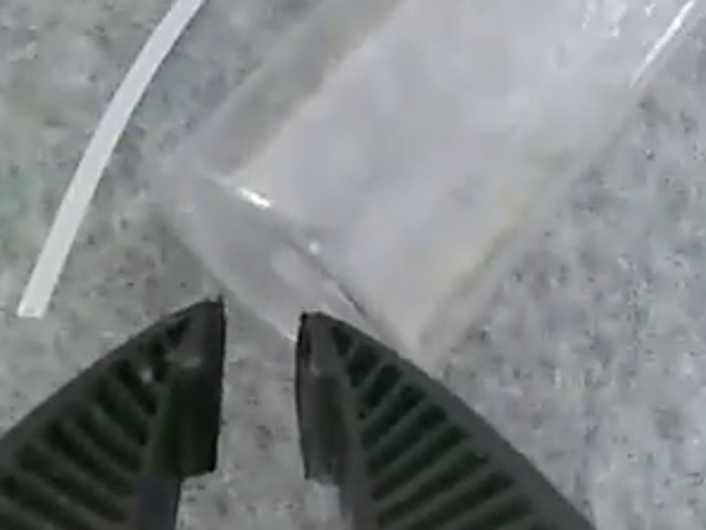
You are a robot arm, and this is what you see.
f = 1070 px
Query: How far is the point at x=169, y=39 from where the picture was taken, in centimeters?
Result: Approx. 15.2cm
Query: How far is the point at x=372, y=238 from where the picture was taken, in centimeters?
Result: Approx. 15.5cm
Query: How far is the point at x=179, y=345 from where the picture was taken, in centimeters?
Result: Approx. 12.5cm
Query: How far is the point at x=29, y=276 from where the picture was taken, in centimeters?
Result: Approx. 14.3cm
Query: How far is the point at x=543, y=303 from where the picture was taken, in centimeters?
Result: Approx. 16.7cm
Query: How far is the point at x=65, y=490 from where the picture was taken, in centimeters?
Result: Approx. 10.0cm
